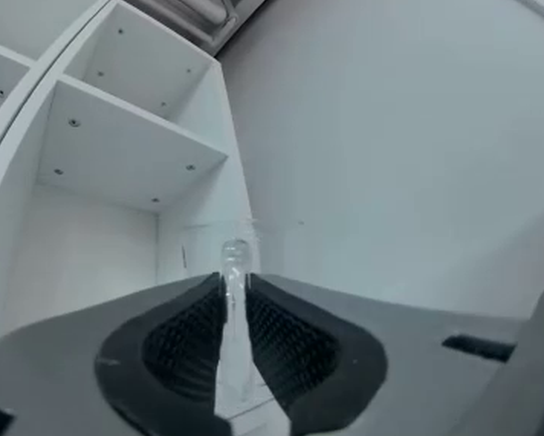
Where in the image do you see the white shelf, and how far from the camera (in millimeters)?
(66, 86), 158 millimeters

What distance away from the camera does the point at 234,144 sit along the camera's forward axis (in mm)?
366

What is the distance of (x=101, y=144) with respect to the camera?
24.7cm

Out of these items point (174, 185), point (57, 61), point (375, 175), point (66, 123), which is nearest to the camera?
point (57, 61)

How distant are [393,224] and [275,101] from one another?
1.912ft

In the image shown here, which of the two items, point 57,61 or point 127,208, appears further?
point 127,208

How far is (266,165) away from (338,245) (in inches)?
13.86

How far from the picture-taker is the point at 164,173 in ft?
1.111

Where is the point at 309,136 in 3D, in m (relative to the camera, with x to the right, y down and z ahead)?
(0.120, -0.243, 0.681)

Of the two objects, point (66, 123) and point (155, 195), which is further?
point (155, 195)

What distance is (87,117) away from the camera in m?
0.202

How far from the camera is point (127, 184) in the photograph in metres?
0.338

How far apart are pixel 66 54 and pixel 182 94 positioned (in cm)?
36.9

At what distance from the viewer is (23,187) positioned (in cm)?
18.0

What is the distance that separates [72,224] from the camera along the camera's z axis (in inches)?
12.10

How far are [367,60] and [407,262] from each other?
56.4 centimetres

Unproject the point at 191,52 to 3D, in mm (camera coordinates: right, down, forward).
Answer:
(-174, -373, 413)

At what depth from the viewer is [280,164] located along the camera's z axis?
733 millimetres
